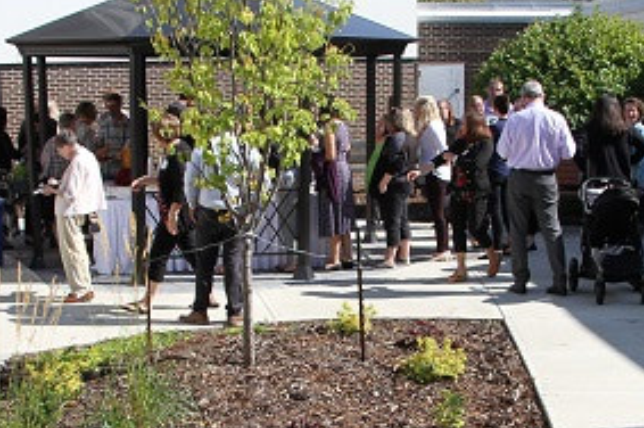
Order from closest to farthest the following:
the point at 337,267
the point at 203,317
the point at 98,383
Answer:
the point at 98,383 → the point at 203,317 → the point at 337,267

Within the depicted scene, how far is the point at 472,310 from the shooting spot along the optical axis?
39.5ft

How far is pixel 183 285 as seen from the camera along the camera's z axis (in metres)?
14.2

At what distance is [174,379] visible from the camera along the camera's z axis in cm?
940

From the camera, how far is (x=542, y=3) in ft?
94.1

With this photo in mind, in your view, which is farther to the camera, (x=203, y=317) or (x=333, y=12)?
(x=203, y=317)

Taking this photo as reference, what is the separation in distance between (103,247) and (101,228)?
212 mm

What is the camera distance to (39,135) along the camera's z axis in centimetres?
1728

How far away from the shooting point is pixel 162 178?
39.0 feet

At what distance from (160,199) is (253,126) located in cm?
280

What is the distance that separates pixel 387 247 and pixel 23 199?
457cm

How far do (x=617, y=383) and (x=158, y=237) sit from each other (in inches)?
188

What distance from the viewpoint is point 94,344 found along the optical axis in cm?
1069

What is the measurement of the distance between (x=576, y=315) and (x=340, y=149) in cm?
402

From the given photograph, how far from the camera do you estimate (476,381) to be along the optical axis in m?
9.59

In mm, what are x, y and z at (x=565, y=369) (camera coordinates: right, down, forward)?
(1714, 1095, 9776)

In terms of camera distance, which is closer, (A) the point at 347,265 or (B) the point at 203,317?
(B) the point at 203,317

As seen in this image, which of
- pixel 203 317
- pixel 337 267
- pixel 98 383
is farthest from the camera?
pixel 337 267

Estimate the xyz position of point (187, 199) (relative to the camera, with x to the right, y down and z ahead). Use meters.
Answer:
(-1.07, -0.11, 11.26)

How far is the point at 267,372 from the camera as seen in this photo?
976 centimetres

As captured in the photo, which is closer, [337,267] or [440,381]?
[440,381]

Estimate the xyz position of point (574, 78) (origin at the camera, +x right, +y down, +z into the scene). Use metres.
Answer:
(3.49, -1.86, 19.47)

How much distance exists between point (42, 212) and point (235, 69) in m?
6.48
